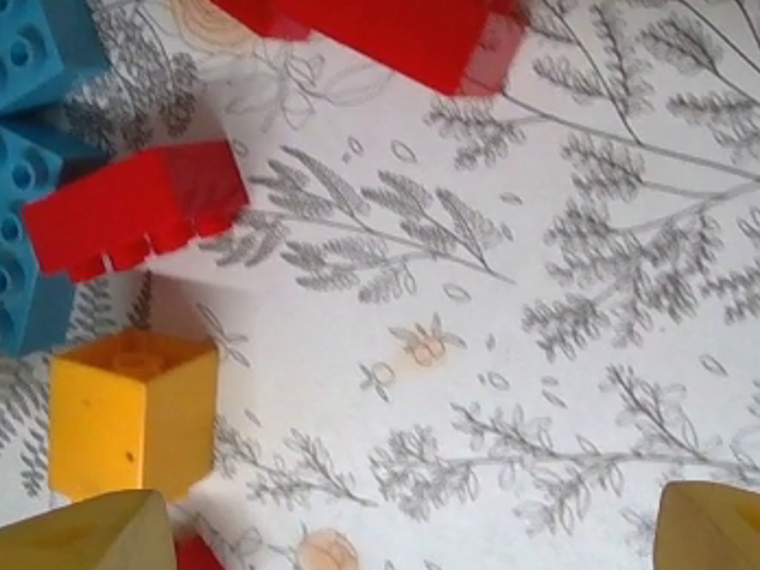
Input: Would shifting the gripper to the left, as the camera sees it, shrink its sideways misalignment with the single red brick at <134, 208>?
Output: yes
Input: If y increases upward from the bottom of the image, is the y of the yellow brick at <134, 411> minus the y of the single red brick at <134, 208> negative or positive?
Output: negative
